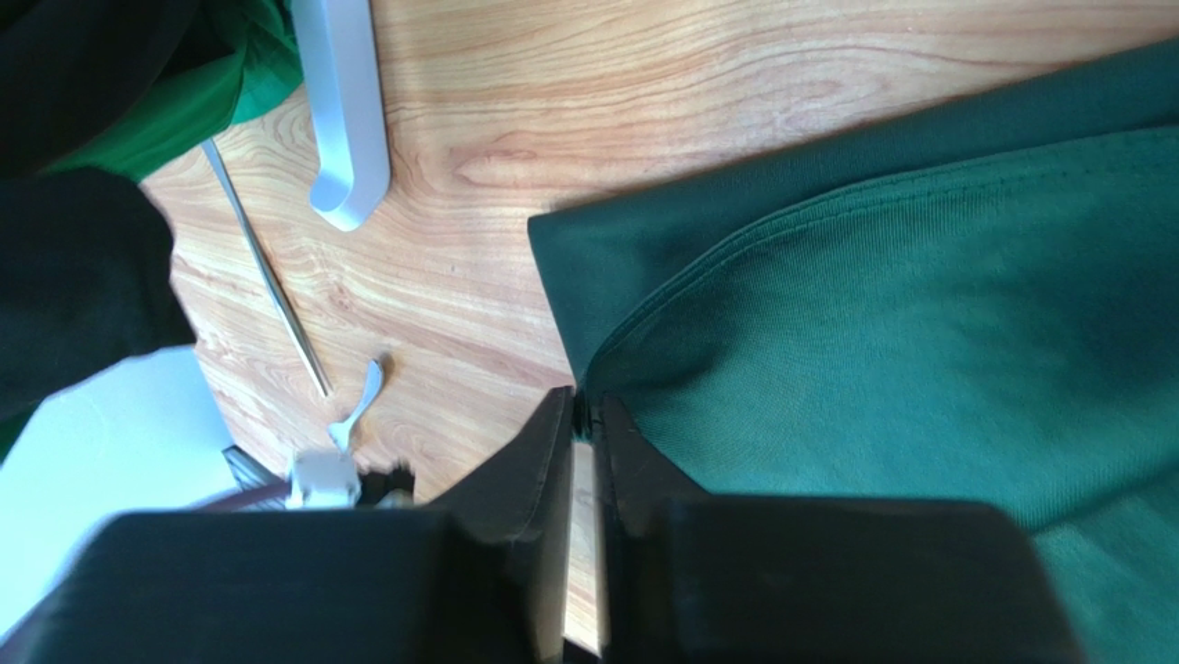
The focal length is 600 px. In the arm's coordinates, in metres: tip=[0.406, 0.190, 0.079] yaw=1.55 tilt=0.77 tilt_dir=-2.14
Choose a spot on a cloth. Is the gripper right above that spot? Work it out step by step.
Cloth: pixel (869, 311)
Going straight down, the gripper lands at: (693, 318)
Offset right in the image ≈ 0.048 m
Offset up in the image ≈ 0.015 m
Image right, in the arm's axes = (cos(yaw), sin(yaw)) = (cos(1.55), sin(1.55)) = (0.021, 1.000)
Image up, in the arm's axes = (-sin(yaw), cos(yaw)) = (-1.000, 0.021)
Move = offset right × image right + offset up × image up = 0.048 × (0.021, 1.000) + 0.015 × (-1.000, 0.021) = (-0.014, 0.048) m
Goal = tip + move = (0.406, 0.190) + (-0.014, 0.048) = (0.392, 0.238) m
Distance to move = √((-0.014)² + 0.048²) = 0.050 m
Lined up (within 0.02 m)? 0.050 ≥ 0.02, so no
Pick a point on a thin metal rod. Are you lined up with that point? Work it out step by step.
Thin metal rod: pixel (288, 317)
Going straight down, the gripper lands at: (693, 318)
Offset right in the image ≈ -0.332 m
Offset up in the image ≈ -0.113 m
Image right, in the arm's axes = (cos(yaw), sin(yaw)) = (cos(1.55), sin(1.55)) = (0.021, 1.000)
Image up, in the arm's axes = (-sin(yaw), cos(yaw)) = (-1.000, 0.021)
Move = offset right × image right + offset up × image up = -0.332 × (0.021, 1.000) + (-0.113) × (-1.000, 0.021) = (0.106, -0.334) m
Goal = tip + move = (0.406, 0.190) + (0.106, -0.334) = (0.512, -0.144) m
Distance to move = √(0.106² + (-0.334)²) = 0.350 m
Lined up (within 0.02 m)? 0.350 ≥ 0.02, so no
